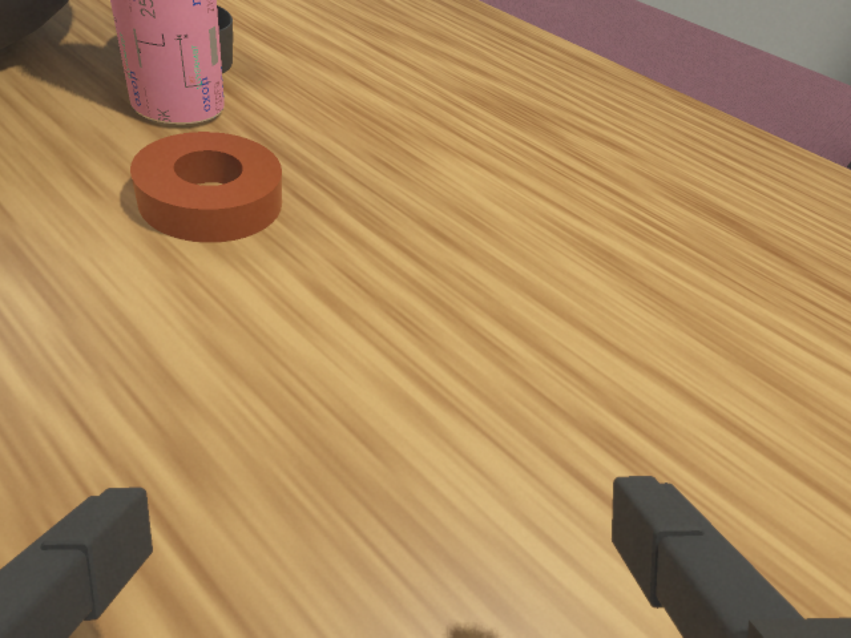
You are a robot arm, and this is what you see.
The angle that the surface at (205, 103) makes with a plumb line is 0°.
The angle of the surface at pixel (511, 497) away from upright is 90°.
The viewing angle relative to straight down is 46°.
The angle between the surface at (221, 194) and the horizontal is 0°.
